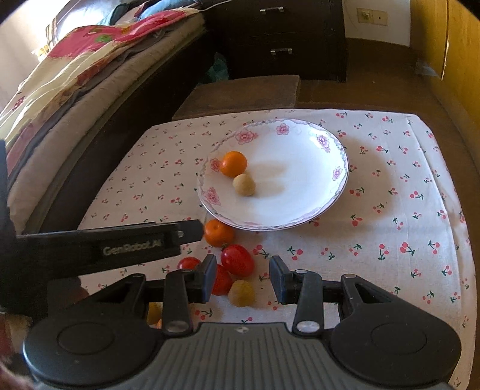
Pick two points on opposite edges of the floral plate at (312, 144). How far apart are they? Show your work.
Actual span ≈ 17.9 cm
Opposite edges: (197, 188), (348, 161)
Apparent span = √((348 − 197)² + (188 − 161)²) = 153 px
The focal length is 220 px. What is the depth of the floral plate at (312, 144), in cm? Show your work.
Depth = focal length × actual span / apparent span = 220 × 17.9 / 153 = 25.7 cm
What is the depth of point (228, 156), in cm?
28.0
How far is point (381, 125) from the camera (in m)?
0.288
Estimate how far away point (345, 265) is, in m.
0.201
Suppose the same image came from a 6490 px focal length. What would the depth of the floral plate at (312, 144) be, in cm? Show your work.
Depth = focal length × actual span / apparent span = 6490 × 17.9 / 153 = 759.3 cm
